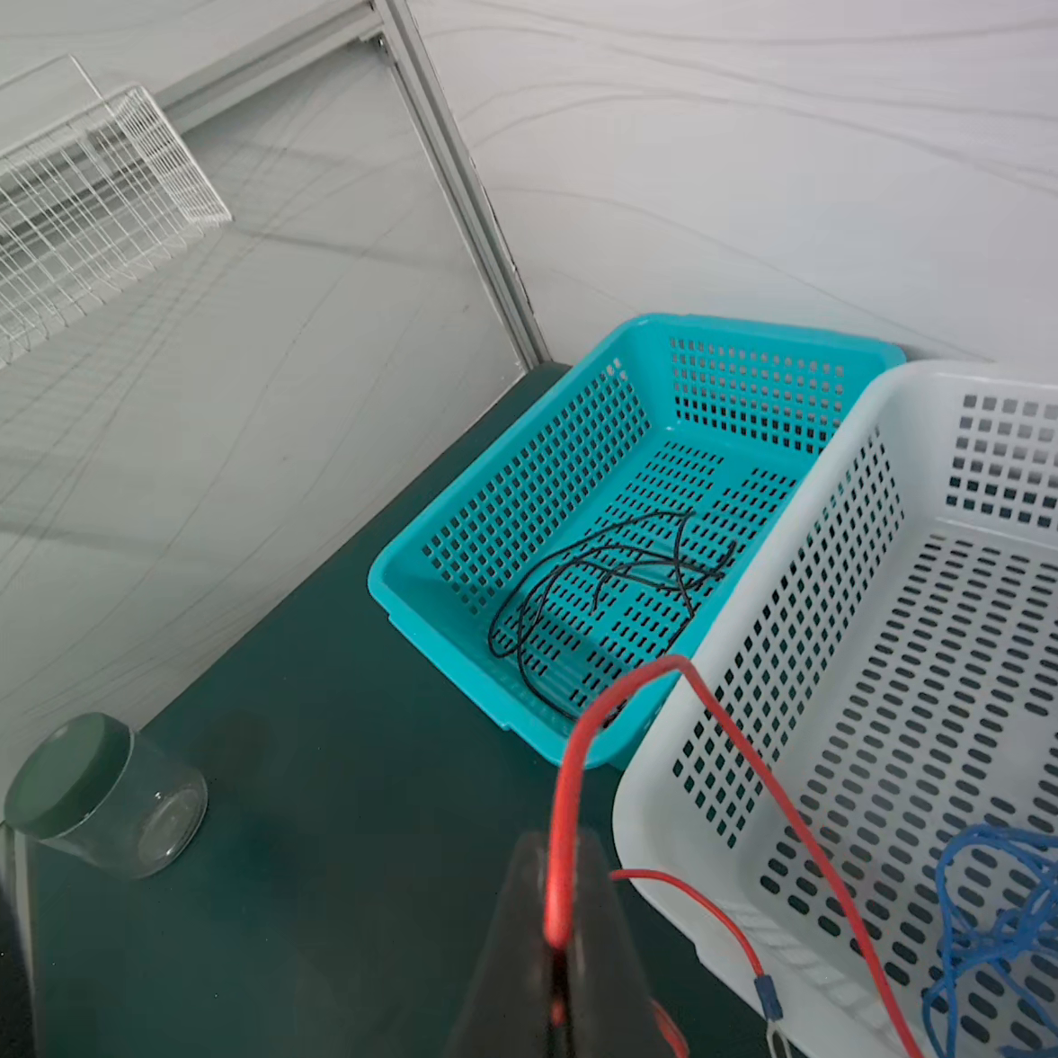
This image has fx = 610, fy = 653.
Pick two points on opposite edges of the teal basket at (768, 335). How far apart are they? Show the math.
True size ≈ 35.8 cm
Edge pixels: (454, 682), (819, 329)
Size in the image = √((819 − 454)² + (682 − 329)²) = 508 px
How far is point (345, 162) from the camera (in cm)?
61.9
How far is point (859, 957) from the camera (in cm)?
29.0
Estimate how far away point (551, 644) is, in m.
0.487
